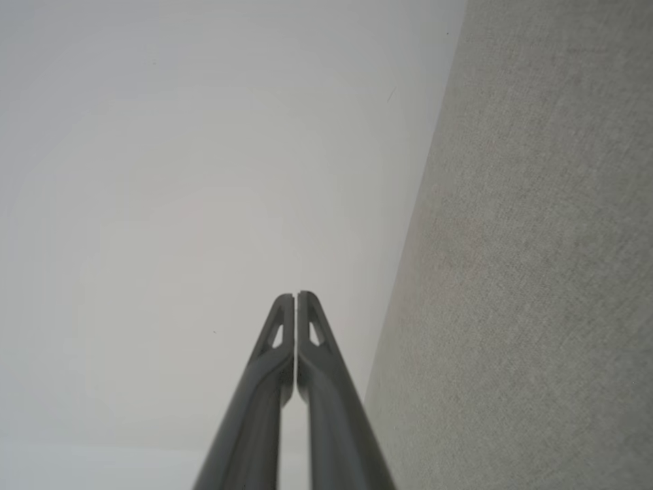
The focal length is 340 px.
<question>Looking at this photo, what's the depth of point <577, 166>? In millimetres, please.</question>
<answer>Approximately 174 millimetres.</answer>
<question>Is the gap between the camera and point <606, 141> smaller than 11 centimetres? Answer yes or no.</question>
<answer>No.</answer>
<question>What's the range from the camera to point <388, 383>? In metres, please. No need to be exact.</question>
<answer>Approximately 0.46 metres.</answer>
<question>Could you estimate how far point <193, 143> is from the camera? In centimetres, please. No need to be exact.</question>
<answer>Approximately 48 centimetres.</answer>
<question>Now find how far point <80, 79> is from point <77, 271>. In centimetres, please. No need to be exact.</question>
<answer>Approximately 31 centimetres.</answer>
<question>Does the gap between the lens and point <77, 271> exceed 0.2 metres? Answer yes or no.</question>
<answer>Yes.</answer>
